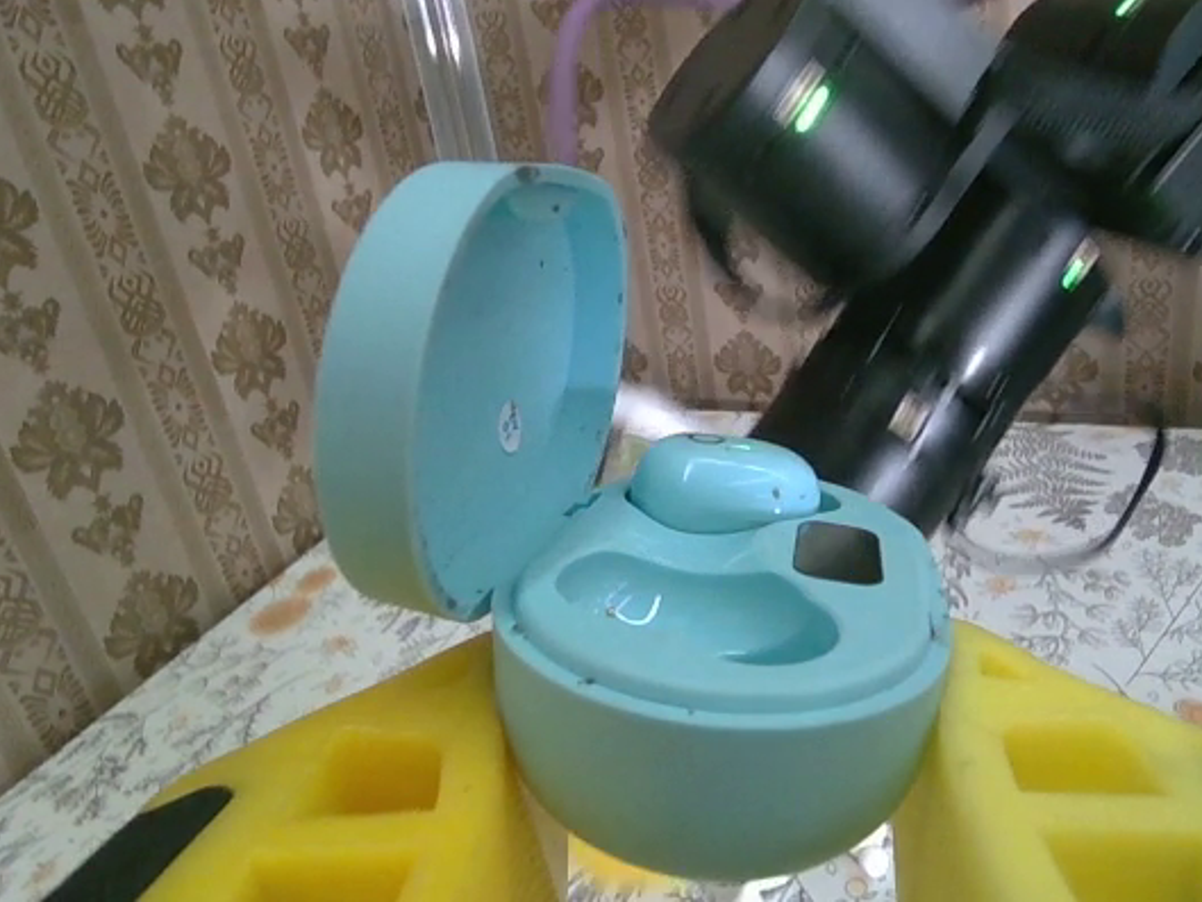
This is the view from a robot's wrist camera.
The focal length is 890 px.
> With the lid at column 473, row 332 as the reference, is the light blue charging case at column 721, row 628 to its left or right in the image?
right
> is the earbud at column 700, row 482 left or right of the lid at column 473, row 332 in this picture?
right
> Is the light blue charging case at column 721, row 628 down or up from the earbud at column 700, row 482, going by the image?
down
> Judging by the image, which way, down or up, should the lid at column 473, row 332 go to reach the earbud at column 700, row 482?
down
